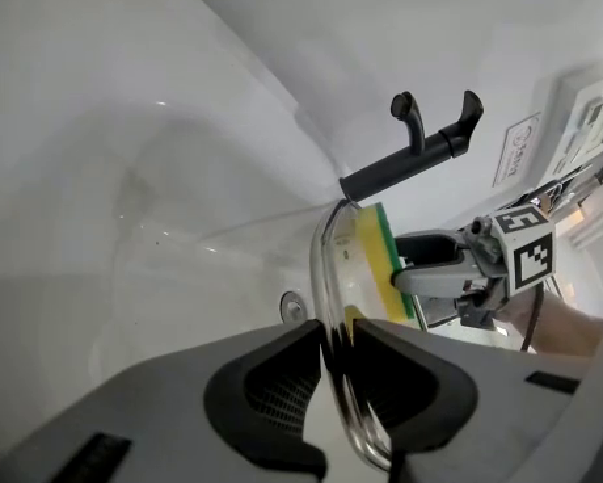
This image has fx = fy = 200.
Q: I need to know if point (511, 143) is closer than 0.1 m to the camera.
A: no
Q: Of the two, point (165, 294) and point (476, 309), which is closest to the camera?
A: point (165, 294)
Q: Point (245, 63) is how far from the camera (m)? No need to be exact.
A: 0.14
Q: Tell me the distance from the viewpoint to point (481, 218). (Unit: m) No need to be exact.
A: 0.18
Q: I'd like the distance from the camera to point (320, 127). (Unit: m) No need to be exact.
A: 0.26
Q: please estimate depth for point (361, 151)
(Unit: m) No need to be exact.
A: 0.31
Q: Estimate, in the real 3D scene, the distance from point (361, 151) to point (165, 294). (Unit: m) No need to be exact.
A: 0.33
